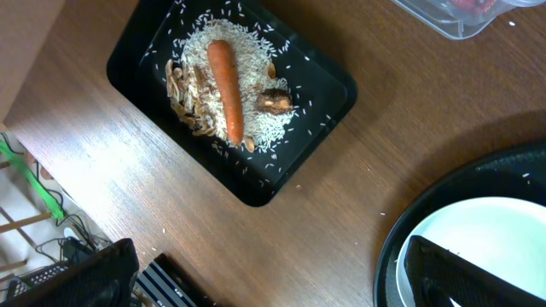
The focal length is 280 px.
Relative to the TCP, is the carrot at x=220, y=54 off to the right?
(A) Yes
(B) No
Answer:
(B) No
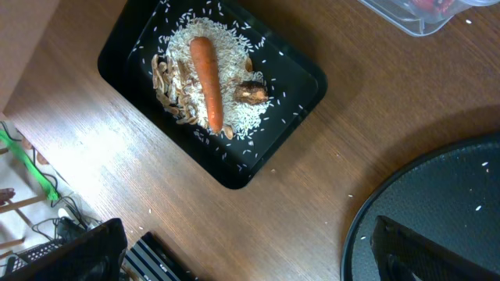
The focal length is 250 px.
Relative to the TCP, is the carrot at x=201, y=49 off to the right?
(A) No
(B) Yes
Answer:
(A) No
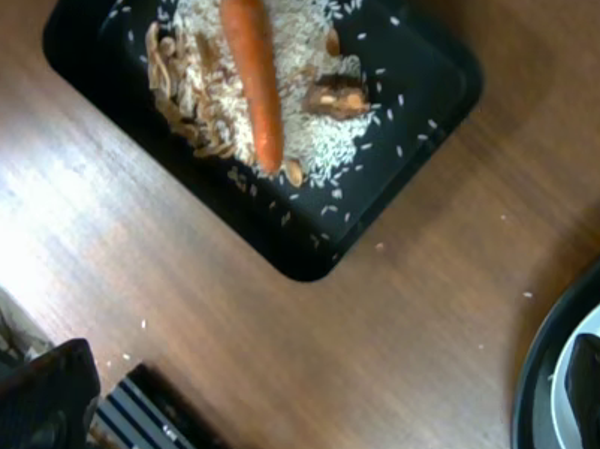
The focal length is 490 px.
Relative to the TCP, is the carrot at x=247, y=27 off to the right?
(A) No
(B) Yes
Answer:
(A) No
